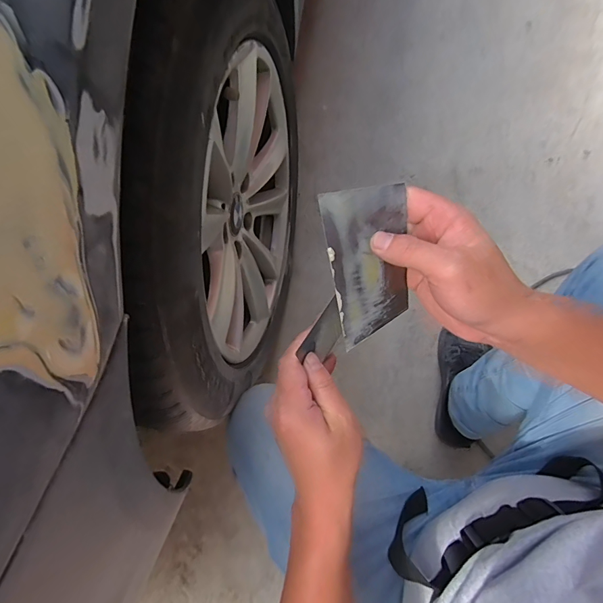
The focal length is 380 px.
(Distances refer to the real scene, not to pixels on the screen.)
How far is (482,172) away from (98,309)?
0.997 meters

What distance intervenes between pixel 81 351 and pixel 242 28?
1.303 ft

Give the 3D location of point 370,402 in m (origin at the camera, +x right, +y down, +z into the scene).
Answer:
(0.154, 0.227, 0.853)

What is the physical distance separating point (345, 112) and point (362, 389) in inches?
27.61

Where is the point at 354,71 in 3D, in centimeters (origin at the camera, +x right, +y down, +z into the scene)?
(14.4, -62.6, 103.4)

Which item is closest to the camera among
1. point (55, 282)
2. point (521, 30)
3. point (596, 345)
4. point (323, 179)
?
point (55, 282)

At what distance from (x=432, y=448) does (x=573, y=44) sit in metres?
1.135

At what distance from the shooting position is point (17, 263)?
0.533 ft

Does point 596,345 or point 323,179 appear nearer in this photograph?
point 596,345

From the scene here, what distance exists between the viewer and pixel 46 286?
0.176 metres

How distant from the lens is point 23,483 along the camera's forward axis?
0.192 meters

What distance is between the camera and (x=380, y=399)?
2.822ft

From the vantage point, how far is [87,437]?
0.231 m

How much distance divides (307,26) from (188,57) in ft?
2.977

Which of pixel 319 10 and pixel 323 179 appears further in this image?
pixel 319 10

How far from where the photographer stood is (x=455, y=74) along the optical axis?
100.9 cm

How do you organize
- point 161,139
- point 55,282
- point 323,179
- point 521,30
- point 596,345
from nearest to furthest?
point 55,282, point 596,345, point 161,139, point 323,179, point 521,30

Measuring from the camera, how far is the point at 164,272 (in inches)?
12.90

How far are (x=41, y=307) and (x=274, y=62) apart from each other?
0.557 metres

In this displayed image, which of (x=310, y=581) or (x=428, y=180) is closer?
(x=310, y=581)

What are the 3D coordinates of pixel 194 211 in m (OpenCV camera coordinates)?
(-0.100, -0.084, 0.355)

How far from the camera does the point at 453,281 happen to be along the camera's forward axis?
25.3 centimetres

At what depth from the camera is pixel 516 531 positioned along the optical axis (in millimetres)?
332
